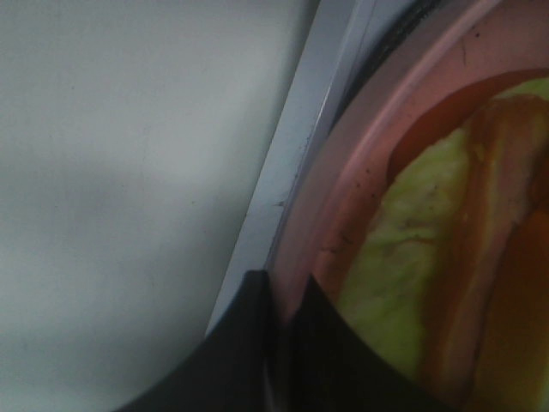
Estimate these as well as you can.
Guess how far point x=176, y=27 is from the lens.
18.1cm
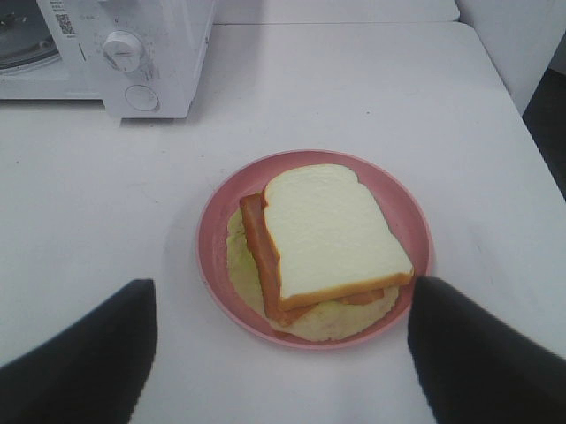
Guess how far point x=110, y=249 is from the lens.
42.5cm
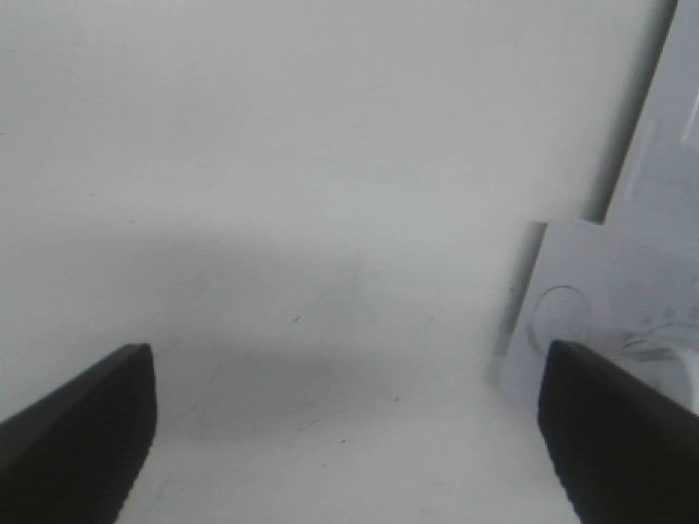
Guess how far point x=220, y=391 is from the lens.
26.1cm
